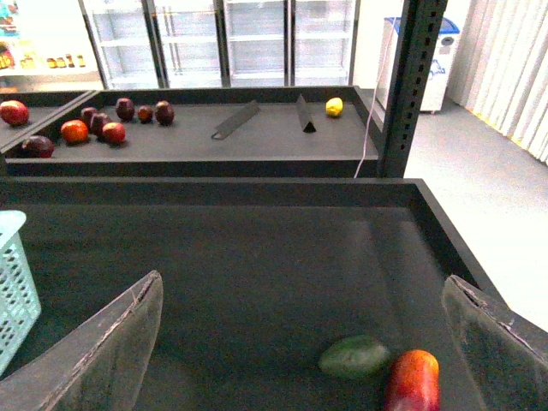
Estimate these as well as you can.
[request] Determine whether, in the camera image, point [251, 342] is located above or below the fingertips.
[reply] Below
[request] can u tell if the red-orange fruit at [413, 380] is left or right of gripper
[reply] Right
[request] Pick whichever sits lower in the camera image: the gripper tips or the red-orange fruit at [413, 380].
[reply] The red-orange fruit at [413, 380]
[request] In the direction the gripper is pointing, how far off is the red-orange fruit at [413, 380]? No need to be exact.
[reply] 7 in
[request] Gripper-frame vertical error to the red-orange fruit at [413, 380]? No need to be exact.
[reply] Down 13 in
